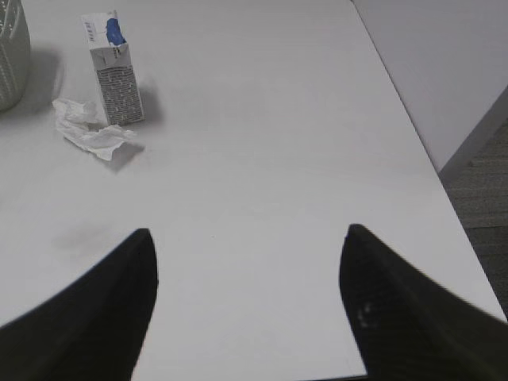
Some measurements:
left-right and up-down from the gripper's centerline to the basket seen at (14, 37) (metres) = left 0.246; up 0.035
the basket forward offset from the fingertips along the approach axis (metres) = 0.349
